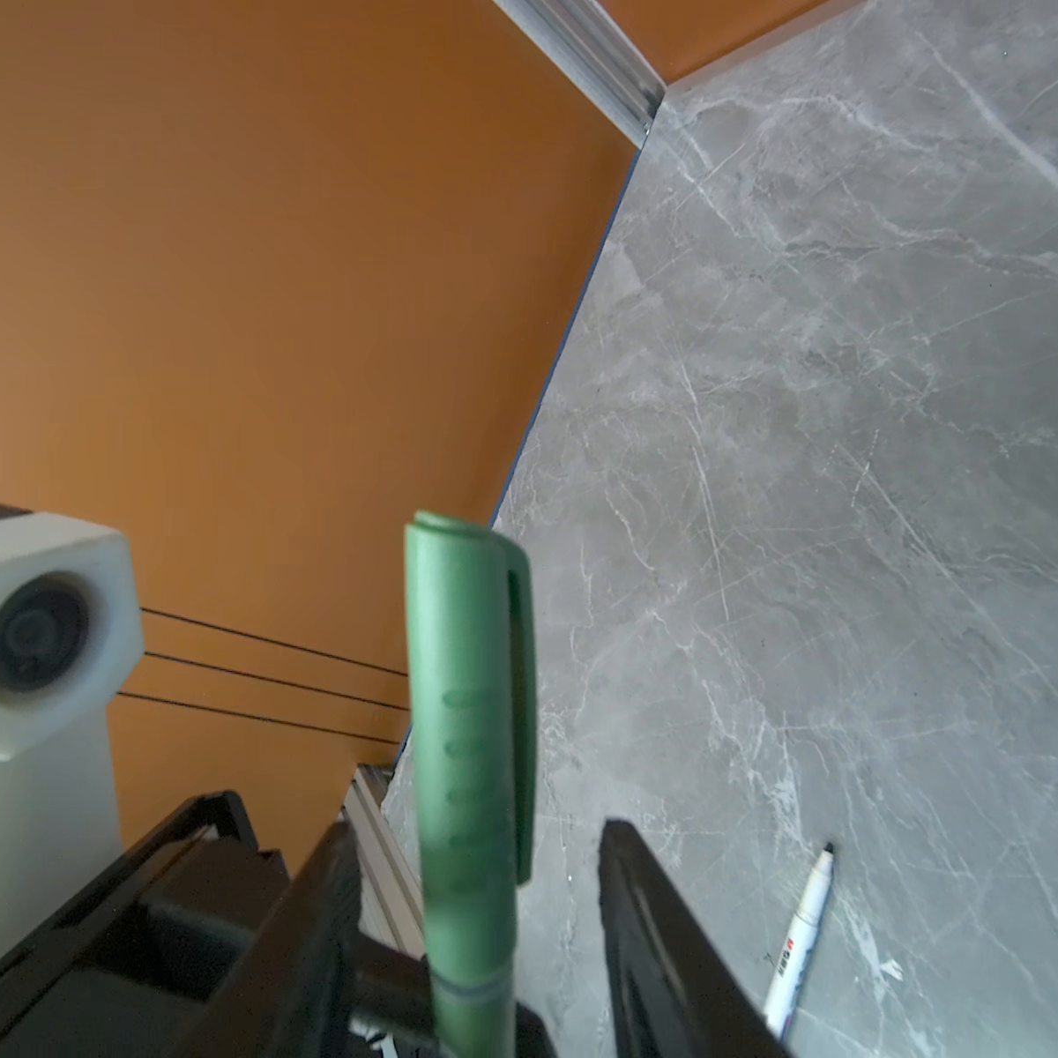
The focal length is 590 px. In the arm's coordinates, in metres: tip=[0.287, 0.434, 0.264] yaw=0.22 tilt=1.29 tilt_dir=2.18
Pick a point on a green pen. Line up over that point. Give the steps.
Green pen: pixel (467, 971)
Spot straight below the gripper: (1014, 913)
Error right in the image ≈ 0.010 m, ignoring height (the point only appears left of the landing spot because of the viewpoint)
Error up in the image ≈ -0.015 m
Image right, in the arm's axes = (cos(yaw), sin(yaw)) = (cos(0.22), sin(0.22)) = (0.976, 0.218)
Image up, in the arm's axes = (-sin(yaw), cos(yaw)) = (-0.218, 0.976)
Move = error right * image right + error up * image up = 0.010 * (0.976, 0.218) + (-0.015) * (-0.218, 0.976) = (0.013, -0.012) m
Target = tip + move = (0.287, 0.434) + (0.013, -0.012) = (0.300, 0.422) m
Distance to move = sqrt(0.013^2 + (-0.012)^2) = 0.018 m
Lined up before the move (within 0.02 m)? 0.018 < 0.02, so yes
